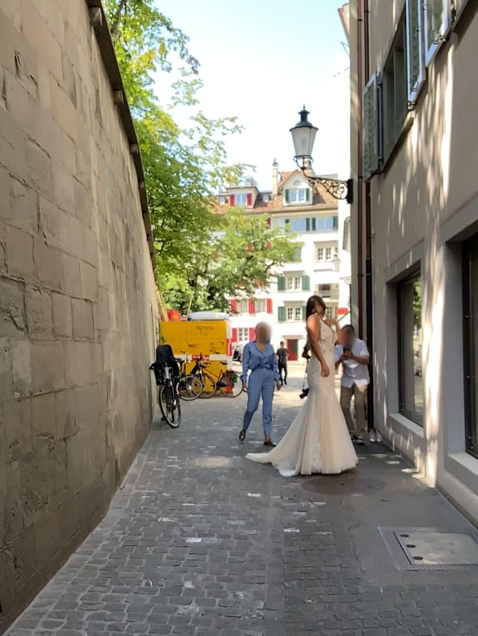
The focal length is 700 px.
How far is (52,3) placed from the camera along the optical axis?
16.6 feet

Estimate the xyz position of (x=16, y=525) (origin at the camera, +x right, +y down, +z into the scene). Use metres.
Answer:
(-1.07, 1.00, 3.33)

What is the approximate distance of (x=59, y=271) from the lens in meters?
4.47

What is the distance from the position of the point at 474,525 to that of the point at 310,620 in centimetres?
187

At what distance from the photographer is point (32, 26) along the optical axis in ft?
14.2

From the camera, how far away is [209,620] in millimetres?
3220

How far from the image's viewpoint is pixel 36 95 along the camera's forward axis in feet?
14.1

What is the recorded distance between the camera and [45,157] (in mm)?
4392

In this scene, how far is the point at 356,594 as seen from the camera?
3492 millimetres

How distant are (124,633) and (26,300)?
1.76 metres

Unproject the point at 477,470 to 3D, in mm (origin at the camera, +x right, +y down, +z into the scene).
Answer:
(1564, 1001, 4579)

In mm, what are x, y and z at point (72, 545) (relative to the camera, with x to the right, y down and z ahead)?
(-1028, 1404, 4265)

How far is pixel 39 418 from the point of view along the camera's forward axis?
382 centimetres

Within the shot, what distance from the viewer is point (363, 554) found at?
13.4 ft
